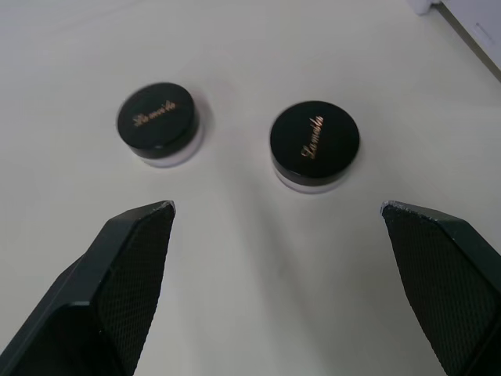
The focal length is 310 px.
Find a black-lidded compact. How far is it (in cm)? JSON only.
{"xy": [314, 136], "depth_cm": 18.1}
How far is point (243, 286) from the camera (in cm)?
17.5
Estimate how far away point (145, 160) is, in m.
0.210
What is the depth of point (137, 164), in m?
0.220
